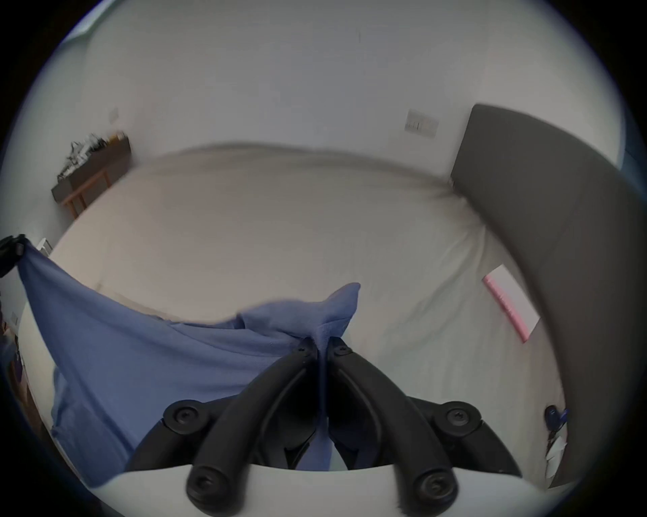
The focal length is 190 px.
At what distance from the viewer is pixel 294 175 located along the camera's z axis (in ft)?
2.05

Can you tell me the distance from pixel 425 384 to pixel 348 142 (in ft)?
3.35

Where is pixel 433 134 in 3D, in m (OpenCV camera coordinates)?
(0.582, -0.659, 0.758)

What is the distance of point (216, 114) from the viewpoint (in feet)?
2.45

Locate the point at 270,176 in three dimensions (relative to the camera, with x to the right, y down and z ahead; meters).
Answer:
(-0.185, -0.287, 0.610)

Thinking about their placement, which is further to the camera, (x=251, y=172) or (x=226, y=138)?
(x=226, y=138)

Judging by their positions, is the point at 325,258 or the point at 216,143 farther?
the point at 216,143

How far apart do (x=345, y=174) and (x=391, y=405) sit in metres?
0.73

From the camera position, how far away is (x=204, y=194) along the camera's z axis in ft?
1.67

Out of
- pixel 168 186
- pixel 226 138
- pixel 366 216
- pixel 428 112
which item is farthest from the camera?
pixel 226 138

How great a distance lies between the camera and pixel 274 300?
0.30 m

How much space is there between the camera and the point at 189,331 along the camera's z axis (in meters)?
0.21

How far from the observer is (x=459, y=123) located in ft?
2.22

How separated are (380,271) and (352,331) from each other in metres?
0.14

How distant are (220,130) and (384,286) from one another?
1149mm

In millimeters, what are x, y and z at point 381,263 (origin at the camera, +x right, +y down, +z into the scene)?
(120, 9, 380)

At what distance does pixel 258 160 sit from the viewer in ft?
2.38

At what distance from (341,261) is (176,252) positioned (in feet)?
1.19

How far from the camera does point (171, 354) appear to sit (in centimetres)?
18.4

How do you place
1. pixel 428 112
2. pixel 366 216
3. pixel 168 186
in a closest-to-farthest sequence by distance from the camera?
pixel 366 216 < pixel 168 186 < pixel 428 112

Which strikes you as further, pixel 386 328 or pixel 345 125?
pixel 345 125

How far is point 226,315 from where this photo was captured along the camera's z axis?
0.27m

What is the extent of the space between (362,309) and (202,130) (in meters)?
1.25
